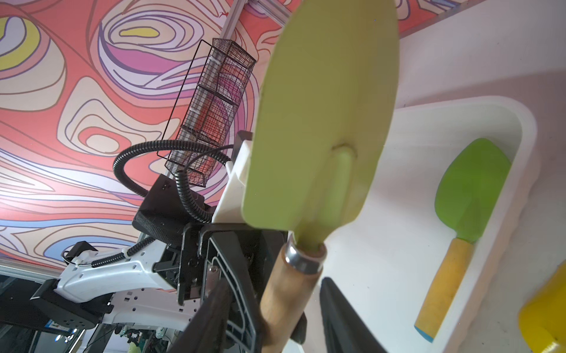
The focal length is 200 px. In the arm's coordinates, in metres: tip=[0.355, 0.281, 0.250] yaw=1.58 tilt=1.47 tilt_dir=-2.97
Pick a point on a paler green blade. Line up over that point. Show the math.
Paler green blade: pixel (329, 90)
Where the gripper would land: below the image
Offset right in the image ≈ 0.076 m
Offset up in the image ≈ 0.017 m
Image right, in the arm's axes = (cos(yaw), sin(yaw)) = (cos(1.58), sin(1.58)) = (-0.009, 1.000)
Image up, in the arm's axes = (-sin(yaw), cos(yaw)) = (-1.000, -0.009)
Move = offset right · image right + offset up · image up = 0.076 · (-0.009, 1.000) + 0.017 · (-1.000, -0.009) = (-0.018, 0.076) m
Target = tip + move = (0.355, 0.281) + (-0.018, 0.076) = (0.337, 0.357) m
Length of the move = √((-0.018)² + 0.076²) = 0.078 m
Lined up already (within 0.02 m)? 0.078 ≥ 0.02, so no
